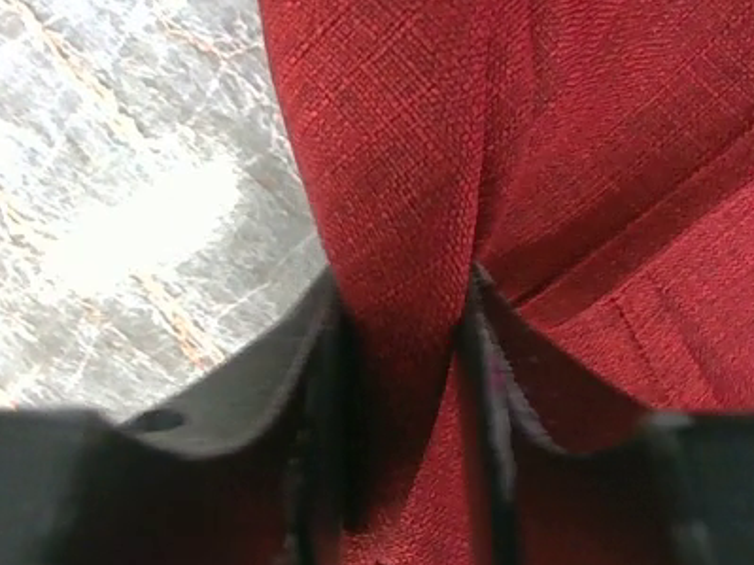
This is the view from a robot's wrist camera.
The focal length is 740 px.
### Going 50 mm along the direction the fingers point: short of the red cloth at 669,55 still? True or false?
False.

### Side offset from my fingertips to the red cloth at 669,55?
It comes to 5.1 cm to the right.

